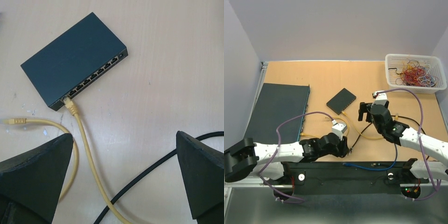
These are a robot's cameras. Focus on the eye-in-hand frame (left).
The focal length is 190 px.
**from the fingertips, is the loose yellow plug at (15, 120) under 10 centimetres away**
No

